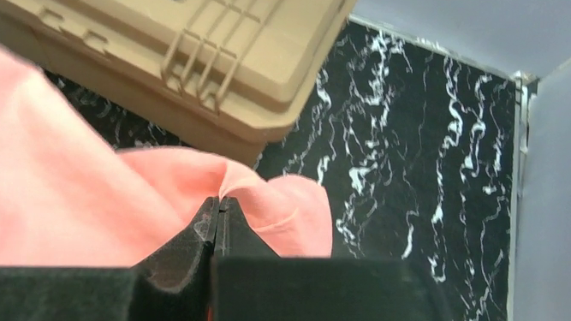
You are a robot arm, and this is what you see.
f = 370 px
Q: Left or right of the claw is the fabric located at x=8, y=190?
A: Should be left.
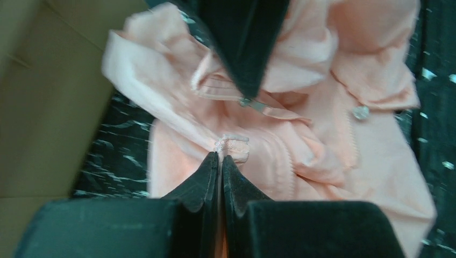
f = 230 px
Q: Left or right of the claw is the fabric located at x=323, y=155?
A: Should be right.
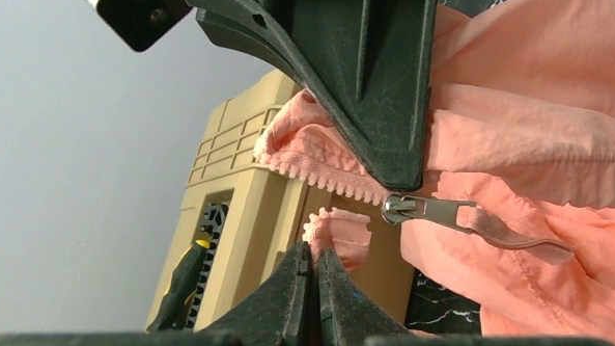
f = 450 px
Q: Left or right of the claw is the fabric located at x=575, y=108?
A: Should be right.
